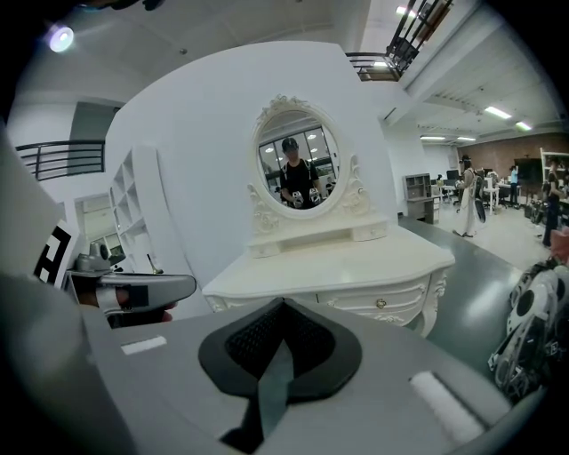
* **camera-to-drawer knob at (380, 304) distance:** 12.9 inches
